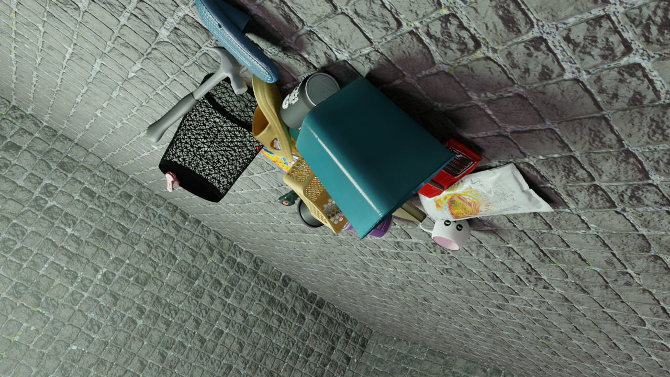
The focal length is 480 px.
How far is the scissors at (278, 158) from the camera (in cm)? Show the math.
Edges: (261, 152), (296, 152)
Physical size parallel to the image plane ≈ 9.1 cm
Size in pixels = 296 - 261 = 35 px
Distance from the camera = focal length × physical size / size in pixels = 480 × 9.1 / 35 = 124.8 cm
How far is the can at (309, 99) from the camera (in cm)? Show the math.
Edges: (284, 122), (331, 75)
Physical size parallel to the image plane ≈ 13.1 cm
Size in pixels = √((331 - 284)² + (122 - 75)²) = 66 px
Distance from the camera = focal length × physical size / size in pixels = 480 × 13.1 / 66 = 95.3 cm
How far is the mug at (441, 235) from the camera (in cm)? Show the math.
Edges: (419, 227), (469, 226)
Physical size parallel to the image plane ≈ 12.4 cm
Size in pixels = √((469 - 419)² + (227 - 226)²) = 50 px
Distance from the camera = focal length × physical size / size in pixels = 480 × 12.4 / 50 = 119.0 cm
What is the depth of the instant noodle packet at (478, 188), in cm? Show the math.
Edges: (420, 200), (533, 190)
Physical size parallel to the image plane ≈ 24.1 cm
Size in pixels = √((533 - 420)² + (200 - 190)²) = 113 px
Distance from the camera = focal length × physical size / size in pixels = 480 × 24.1 / 113 = 102.4 cm
